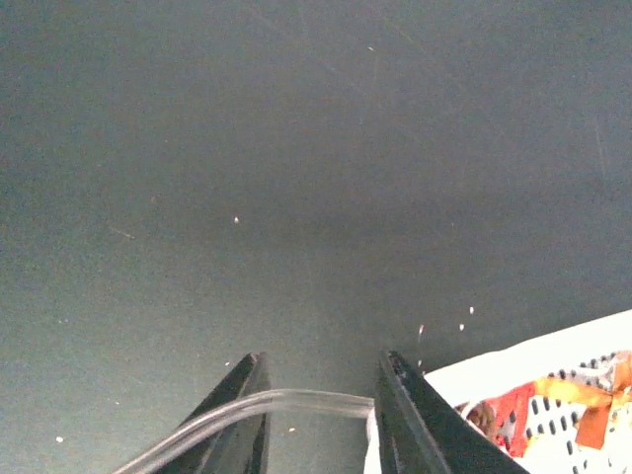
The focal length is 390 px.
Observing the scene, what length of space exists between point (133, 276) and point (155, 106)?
0.102 m

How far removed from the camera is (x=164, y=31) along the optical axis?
239mm

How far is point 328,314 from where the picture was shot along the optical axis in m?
0.236

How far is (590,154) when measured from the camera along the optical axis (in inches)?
12.24

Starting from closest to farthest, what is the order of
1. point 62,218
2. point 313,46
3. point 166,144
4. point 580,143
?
point 62,218
point 166,144
point 313,46
point 580,143

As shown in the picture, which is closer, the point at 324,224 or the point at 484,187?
the point at 324,224

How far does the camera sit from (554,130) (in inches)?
12.02

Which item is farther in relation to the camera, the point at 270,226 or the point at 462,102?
the point at 462,102

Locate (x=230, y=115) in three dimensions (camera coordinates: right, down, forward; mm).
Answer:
(-51, -77, 241)

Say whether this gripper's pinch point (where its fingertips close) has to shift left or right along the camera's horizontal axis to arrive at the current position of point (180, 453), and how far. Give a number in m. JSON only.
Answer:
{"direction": "left", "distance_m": 0.021}

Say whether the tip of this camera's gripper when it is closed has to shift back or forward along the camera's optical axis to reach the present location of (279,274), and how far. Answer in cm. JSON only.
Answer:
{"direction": "forward", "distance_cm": 13.7}

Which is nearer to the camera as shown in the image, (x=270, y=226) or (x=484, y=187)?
(x=270, y=226)

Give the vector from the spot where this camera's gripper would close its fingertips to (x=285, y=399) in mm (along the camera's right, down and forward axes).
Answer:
(-18, 59, 126)

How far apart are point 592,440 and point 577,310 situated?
0.088 m

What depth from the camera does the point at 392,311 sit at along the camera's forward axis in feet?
0.809

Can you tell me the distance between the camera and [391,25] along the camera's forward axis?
28.2cm

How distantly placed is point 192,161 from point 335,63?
120 mm

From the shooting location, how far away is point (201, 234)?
0.225m

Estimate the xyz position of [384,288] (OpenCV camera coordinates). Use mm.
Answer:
(46, 32, 248)

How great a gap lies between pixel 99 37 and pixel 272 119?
4.44 inches

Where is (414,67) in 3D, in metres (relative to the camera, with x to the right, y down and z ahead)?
(0.075, -0.125, 0.281)

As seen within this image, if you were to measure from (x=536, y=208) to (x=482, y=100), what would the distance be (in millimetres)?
92

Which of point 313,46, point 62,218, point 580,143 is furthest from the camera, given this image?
point 580,143

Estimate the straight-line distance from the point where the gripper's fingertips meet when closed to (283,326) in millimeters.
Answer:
136

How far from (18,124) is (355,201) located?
0.199 meters

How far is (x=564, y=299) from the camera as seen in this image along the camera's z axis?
0.281m

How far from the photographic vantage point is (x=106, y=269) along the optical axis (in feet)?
0.688
